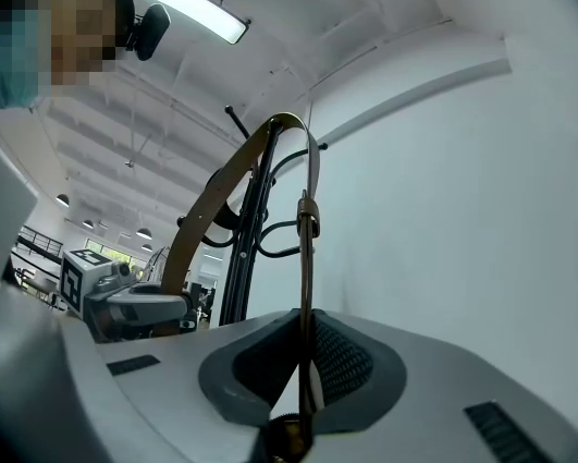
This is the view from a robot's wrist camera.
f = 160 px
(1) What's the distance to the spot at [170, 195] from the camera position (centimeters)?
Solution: About 407.5 cm
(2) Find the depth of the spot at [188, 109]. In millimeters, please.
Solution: About 1820 mm
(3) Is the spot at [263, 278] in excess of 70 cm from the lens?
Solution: Yes
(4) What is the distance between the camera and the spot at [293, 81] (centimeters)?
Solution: About 139.4 cm
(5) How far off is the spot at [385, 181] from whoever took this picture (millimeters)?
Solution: About 543 mm
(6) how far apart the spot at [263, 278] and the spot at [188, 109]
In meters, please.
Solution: About 2.522 m
